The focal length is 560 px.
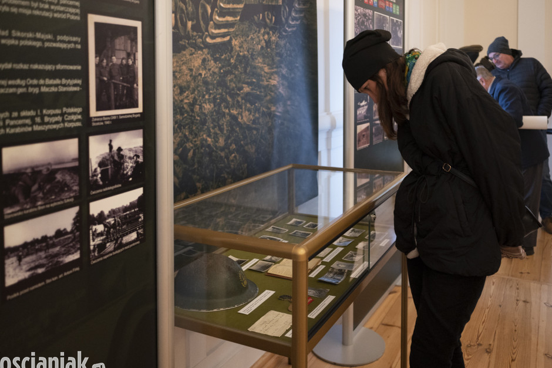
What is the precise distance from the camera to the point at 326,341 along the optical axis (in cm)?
318

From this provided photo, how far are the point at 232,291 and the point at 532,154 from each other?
11.3 ft

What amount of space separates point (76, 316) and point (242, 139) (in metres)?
1.29

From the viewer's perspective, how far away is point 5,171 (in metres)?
1.14

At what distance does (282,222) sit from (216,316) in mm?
405

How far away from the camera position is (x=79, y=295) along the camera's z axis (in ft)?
4.34

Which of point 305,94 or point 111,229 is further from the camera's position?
point 305,94

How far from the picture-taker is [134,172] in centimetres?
141

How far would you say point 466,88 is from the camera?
5.66ft

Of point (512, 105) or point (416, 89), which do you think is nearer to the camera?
point (416, 89)

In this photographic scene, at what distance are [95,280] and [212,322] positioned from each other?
50 cm

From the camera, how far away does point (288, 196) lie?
238 cm

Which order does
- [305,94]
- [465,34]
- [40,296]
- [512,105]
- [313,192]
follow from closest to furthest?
[40,296] → [313,192] → [305,94] → [512,105] → [465,34]

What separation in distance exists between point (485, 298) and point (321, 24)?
7.16ft

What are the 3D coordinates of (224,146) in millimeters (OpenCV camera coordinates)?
(-217, -157, 2335)

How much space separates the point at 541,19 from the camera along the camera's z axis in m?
6.77

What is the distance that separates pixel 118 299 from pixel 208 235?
33cm

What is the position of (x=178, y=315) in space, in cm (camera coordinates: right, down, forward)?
(-31, 41, 175)

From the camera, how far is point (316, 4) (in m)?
3.02

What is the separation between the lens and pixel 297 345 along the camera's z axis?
157 centimetres

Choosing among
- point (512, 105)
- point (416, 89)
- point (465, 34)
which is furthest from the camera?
point (465, 34)

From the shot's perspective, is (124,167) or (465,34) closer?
(124,167)

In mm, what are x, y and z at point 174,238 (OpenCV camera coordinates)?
(-301, 162, 1664)
